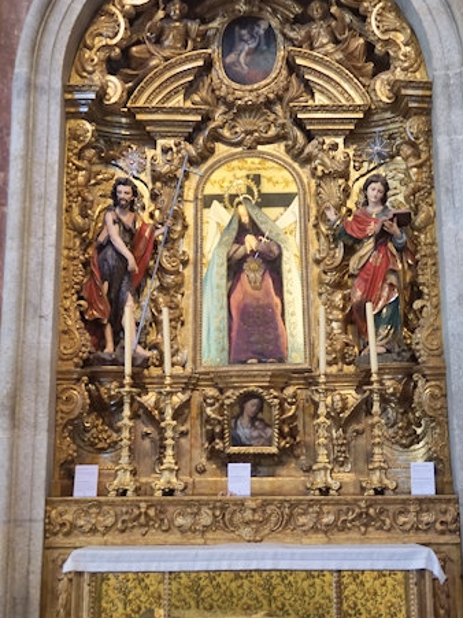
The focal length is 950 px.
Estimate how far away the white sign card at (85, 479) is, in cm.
705.1
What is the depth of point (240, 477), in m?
7.113
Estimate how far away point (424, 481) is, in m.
6.930
